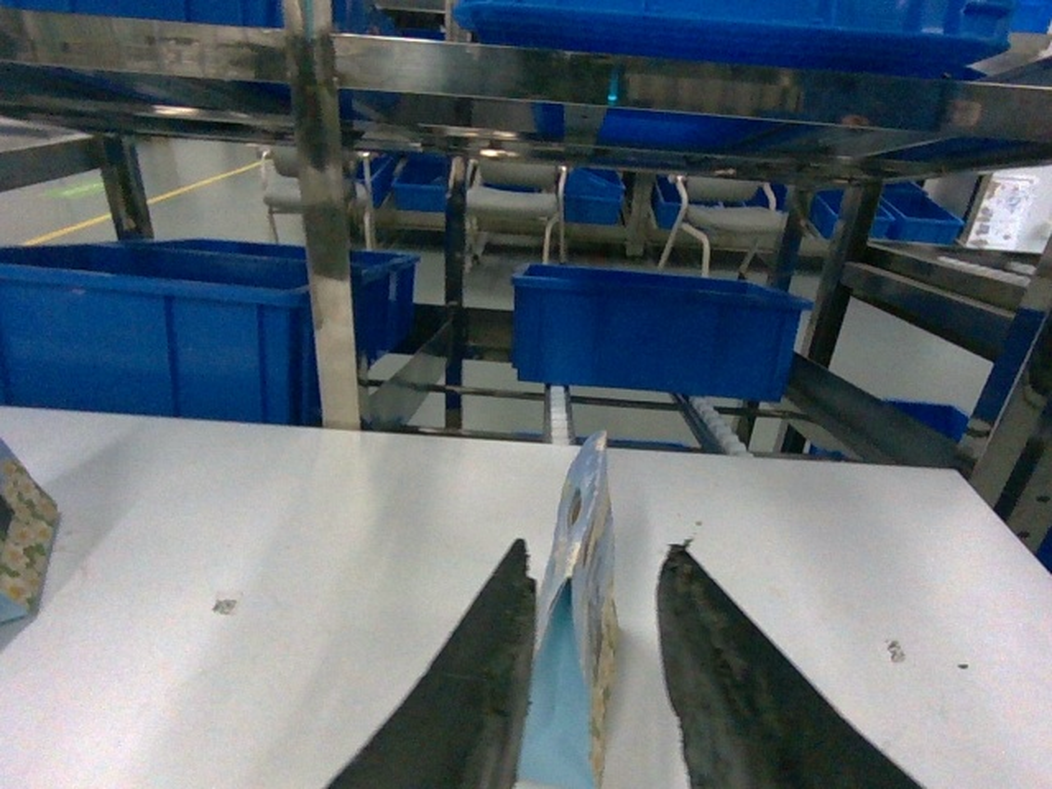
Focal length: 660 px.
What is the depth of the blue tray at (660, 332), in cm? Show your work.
True span: about 44.9 cm
Opposite edges: (513, 321), (793, 343)
Apparent span = sqrt((793 - 513)^2 + (343 - 321)^2) = 281 px
Distance from the camera = focal length * true span / apparent span = 660 * 44.9 / 281 = 105.5 cm
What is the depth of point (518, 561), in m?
0.096
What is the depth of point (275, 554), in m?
0.500
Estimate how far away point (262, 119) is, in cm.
87.0
